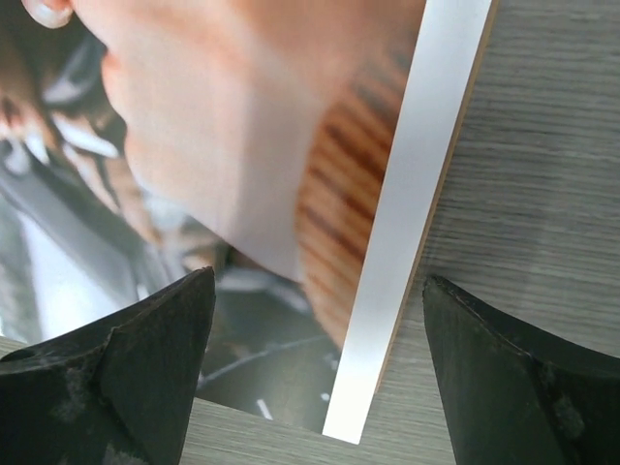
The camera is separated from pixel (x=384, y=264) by 14.9 cm.
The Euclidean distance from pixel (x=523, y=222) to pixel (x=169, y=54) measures 12.7 cm.
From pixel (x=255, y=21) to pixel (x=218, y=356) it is 13.2 cm.
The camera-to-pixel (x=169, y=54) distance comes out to 13.5 cm.
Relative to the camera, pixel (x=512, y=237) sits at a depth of 13.8 cm.
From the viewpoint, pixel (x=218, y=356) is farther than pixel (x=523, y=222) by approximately 4.8 cm.
